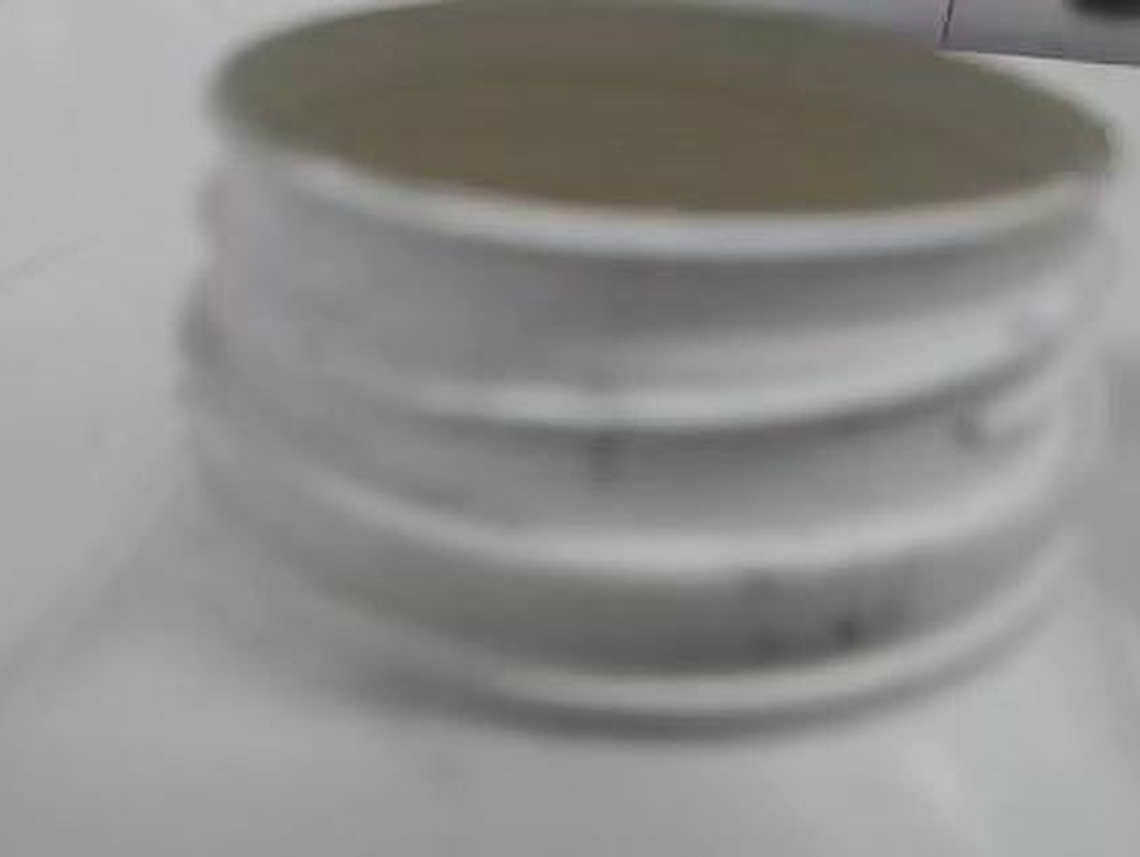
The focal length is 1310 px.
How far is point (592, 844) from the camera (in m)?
0.185
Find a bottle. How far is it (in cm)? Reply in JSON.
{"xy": [587, 818], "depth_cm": 19.0}
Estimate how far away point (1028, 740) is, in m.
0.206
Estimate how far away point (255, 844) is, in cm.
17.8
